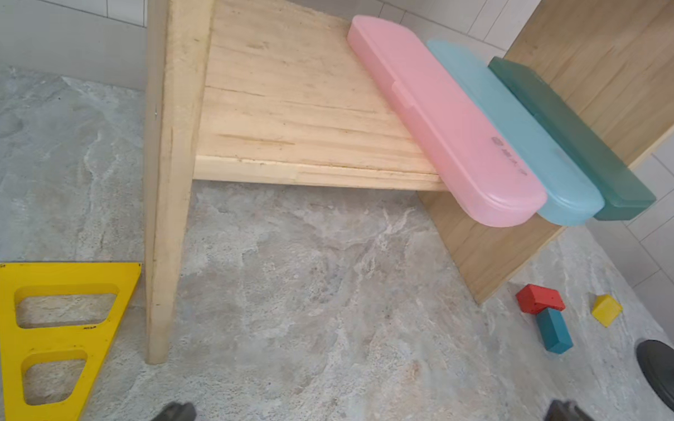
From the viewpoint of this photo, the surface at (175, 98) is 15.2 cm away.
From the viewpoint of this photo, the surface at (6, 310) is 29.9 cm away.
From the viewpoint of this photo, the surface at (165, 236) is 21.0 cm away.
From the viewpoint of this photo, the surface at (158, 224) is 20.2 cm away.
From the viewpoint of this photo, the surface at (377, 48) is 30.0 cm away.
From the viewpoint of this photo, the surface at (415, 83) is 27.8 cm away.
